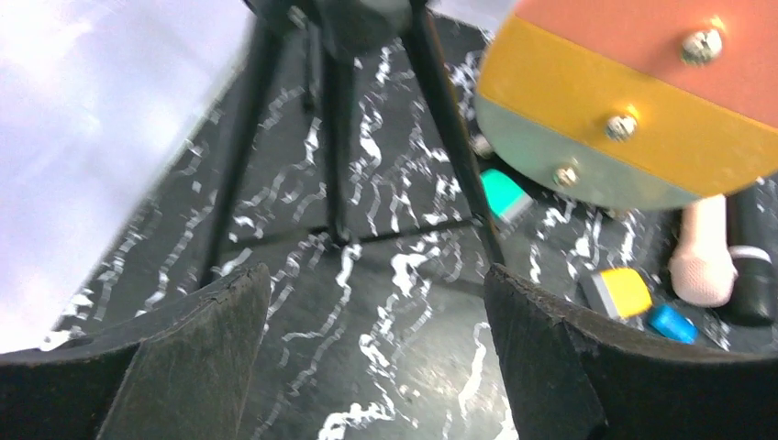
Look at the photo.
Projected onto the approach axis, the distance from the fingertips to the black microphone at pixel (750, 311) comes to 8.6 centimetres.
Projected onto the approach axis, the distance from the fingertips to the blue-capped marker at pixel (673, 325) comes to 7.9 centimetres.
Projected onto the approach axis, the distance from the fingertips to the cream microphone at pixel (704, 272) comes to 11.6 centimetres.
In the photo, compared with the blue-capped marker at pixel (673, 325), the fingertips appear higher.
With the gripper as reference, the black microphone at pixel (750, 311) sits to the right.
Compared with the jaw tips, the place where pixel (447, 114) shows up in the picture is higher.
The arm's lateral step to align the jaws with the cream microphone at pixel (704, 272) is 30.2 centimetres to the right.
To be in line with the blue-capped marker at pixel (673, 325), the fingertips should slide 27.5 centimetres to the right.
